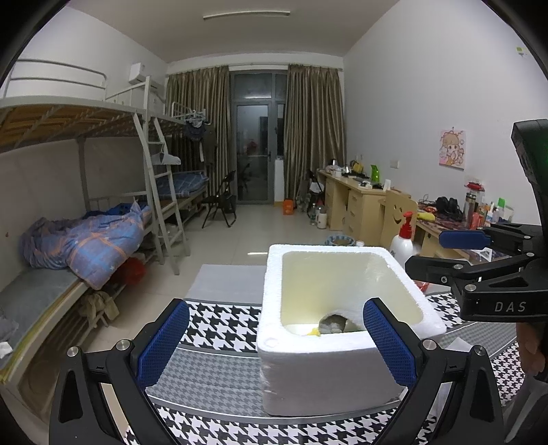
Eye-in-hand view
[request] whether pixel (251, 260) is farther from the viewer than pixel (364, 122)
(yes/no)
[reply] no
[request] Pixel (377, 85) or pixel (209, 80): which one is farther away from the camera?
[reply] pixel (209, 80)
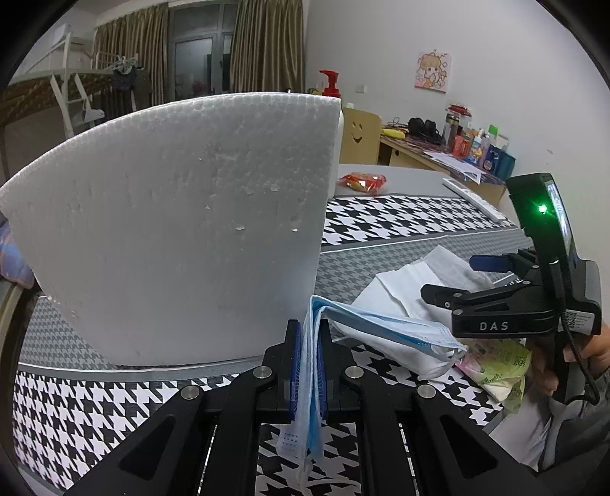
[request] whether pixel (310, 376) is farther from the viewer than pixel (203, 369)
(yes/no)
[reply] no
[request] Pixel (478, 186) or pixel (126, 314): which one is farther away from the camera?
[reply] pixel (478, 186)
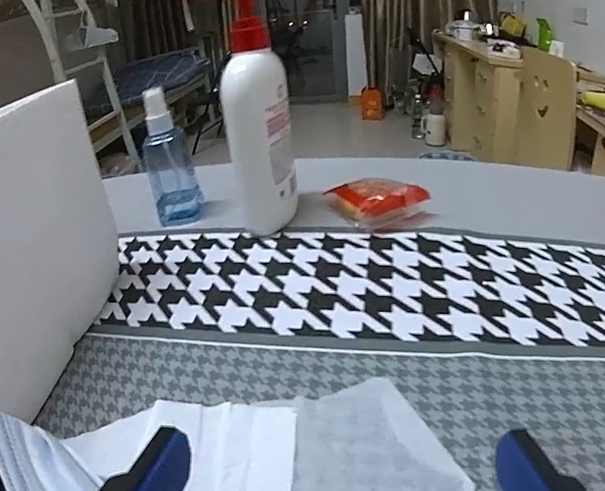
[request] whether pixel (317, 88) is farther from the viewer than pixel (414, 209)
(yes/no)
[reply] yes
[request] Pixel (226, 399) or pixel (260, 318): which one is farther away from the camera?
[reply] pixel (260, 318)
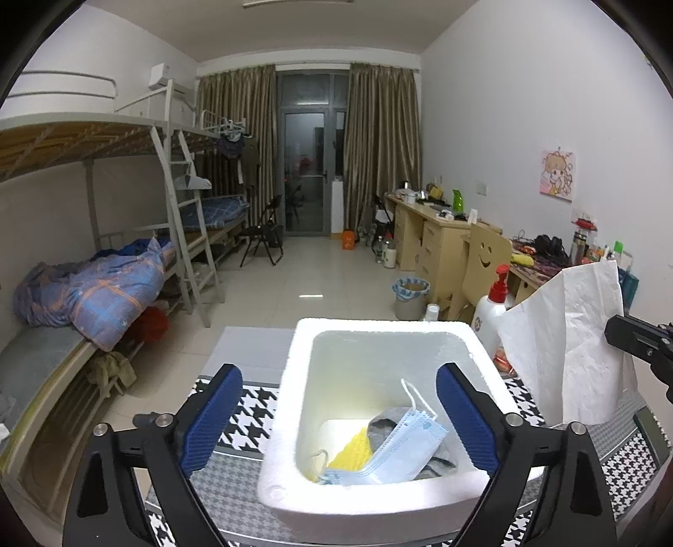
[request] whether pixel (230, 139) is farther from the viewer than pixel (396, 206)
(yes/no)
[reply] no
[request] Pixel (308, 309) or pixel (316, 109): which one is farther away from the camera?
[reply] pixel (316, 109)
